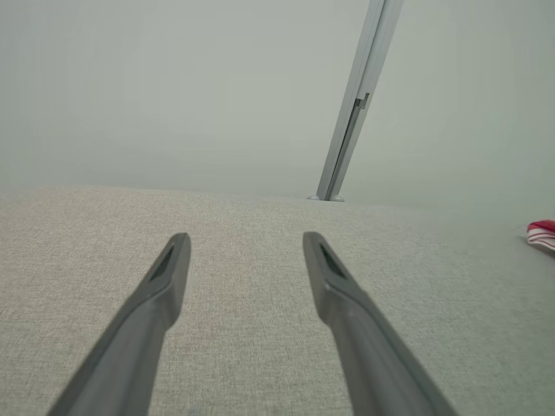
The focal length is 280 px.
- Say how far the spot at (x=548, y=379) is from the spot at (x=522, y=326). Report lengths in millimetres.
- About 54 mm.
- I'd like the distance from the camera to the spot at (x=526, y=324). Report lengths in millimetres.
- About 266 mm.
- From where this photo was taken, how far away is the spot at (x=118, y=332), in millimetres?
- About 61 mm.
- So which is further, the spot at (x=22, y=263) or the spot at (x=487, y=137)?
- The spot at (x=487, y=137).
- Tell me: the spot at (x=522, y=326) or the spot at (x=548, y=379), which is nearer the camera?
- The spot at (x=548, y=379).
- Looking at this photo, what's the depth of the spot at (x=365, y=52), in millimetres?
- About 621 mm.
- How much is the distance from the spot at (x=118, y=332) to the spot at (x=526, y=324), in millimetres?
- About 344 mm.
